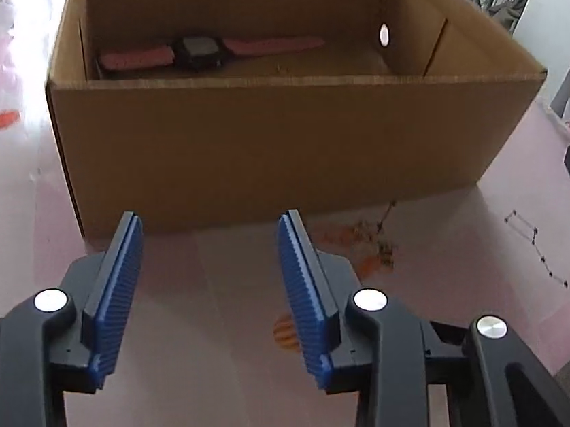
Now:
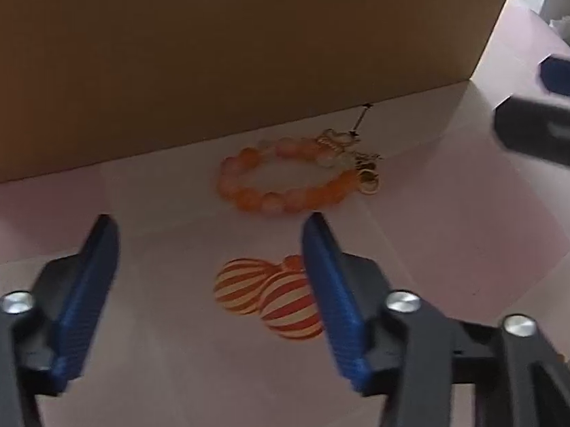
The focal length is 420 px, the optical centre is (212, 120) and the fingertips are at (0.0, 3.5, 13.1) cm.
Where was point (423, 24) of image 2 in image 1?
[445, 152]
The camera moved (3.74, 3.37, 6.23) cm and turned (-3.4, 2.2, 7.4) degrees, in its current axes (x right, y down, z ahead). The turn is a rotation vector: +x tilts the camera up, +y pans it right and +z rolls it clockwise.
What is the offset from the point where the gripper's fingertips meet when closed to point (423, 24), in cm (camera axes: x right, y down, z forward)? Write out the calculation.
In image 1: (445, 152)
Lens distortion: too large to triangulate
Depth by eye ≈ 18.2 cm
Right of the camera ≈ 10.3 cm
Down from the camera ≈ -4.7 cm
Offset = (right, down, depth) − fingertips = (10.3, -4.7, 18.2) − (0.0, 3.5, 13.1) = (10.3, -8.2, 5.1) cm
If I closed now, would that point be between the fingertips? no
